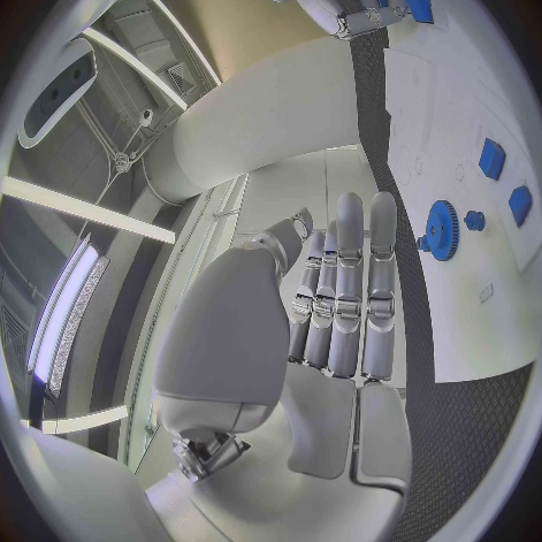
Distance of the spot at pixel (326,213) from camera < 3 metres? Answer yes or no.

Yes.

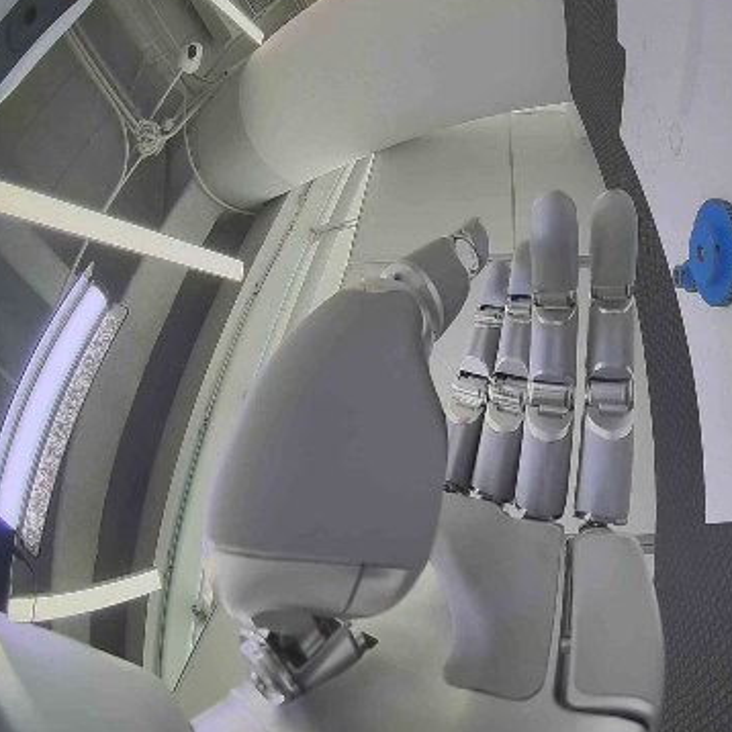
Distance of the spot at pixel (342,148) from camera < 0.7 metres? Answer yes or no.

No.

